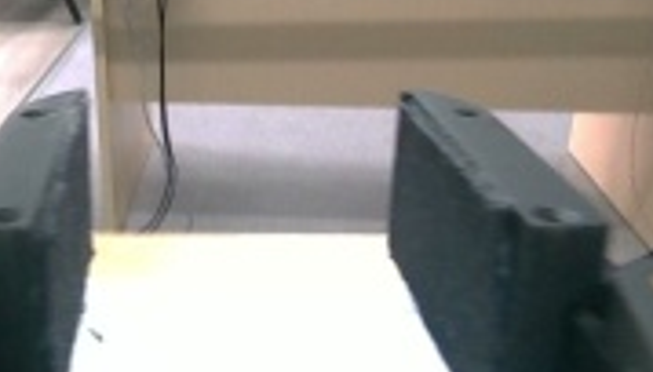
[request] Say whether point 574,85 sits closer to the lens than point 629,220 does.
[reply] yes
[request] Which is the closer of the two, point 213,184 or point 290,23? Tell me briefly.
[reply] Point 290,23, it seems.
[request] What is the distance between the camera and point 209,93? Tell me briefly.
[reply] Maybe 1.5 meters.
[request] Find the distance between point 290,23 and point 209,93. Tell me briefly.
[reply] approx 0.2 meters
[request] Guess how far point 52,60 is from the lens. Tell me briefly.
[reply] Close to 2.7 meters.
